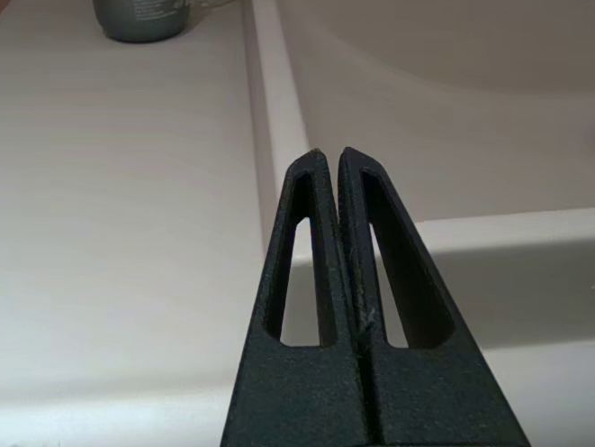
Q1. From the camera, how far is the point at column 321, row 26? No need to be exact.
A1. 464 millimetres.

Q2. Can you estimate how far the point at column 321, row 26 is from the point at column 45, row 102? No need to be exact.
A2. 220 millimetres.

Q3. Can you tell how far the point at column 438, row 38 is from the camera? No need to be exact.
A3. 482 millimetres.

